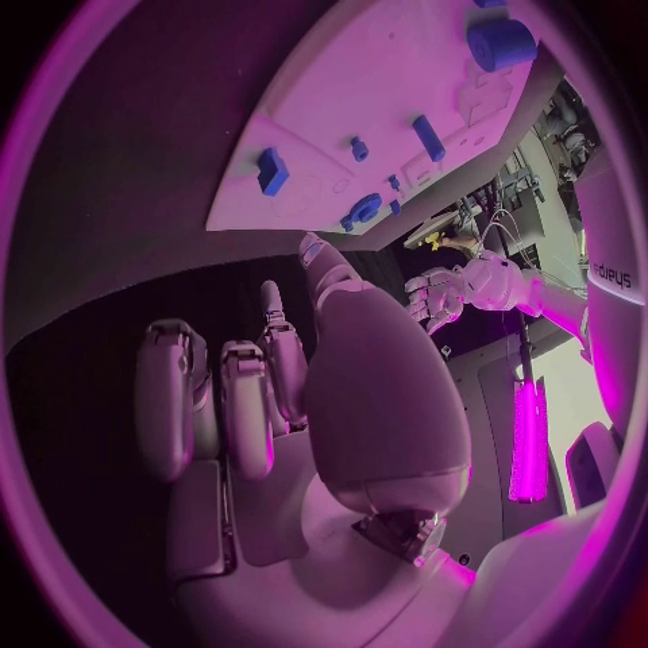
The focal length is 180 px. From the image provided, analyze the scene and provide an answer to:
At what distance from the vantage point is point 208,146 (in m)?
0.088

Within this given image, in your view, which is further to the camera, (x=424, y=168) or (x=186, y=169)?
(x=424, y=168)

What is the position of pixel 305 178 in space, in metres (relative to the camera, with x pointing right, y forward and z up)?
(-0.014, 0.166, 0.120)

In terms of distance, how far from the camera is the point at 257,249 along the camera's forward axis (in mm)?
268

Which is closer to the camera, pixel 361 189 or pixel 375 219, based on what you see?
pixel 361 189

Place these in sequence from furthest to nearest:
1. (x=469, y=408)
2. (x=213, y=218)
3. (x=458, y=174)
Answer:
1. (x=469, y=408)
2. (x=458, y=174)
3. (x=213, y=218)

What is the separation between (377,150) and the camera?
15.1cm

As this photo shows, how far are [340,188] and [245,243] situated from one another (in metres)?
0.143

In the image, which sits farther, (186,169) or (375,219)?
(375,219)

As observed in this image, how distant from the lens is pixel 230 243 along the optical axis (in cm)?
21.2

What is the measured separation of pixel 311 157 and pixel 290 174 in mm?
24

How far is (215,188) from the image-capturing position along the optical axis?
0.408 feet

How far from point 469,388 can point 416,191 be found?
2.310m

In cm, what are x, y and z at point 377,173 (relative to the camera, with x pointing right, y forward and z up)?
(7.9, 20.9, 16.4)

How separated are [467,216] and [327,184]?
154.4 centimetres

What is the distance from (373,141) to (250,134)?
0.111m

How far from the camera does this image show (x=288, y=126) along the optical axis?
3.58 inches

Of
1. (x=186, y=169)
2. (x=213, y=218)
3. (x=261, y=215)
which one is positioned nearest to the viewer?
(x=186, y=169)

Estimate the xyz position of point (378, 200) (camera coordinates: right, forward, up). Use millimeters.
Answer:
(99, 267, 164)

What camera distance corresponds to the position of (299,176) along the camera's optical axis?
0.158 metres

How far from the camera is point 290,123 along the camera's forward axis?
8.9 centimetres

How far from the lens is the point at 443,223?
1.347 meters

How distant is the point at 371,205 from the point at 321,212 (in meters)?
0.089
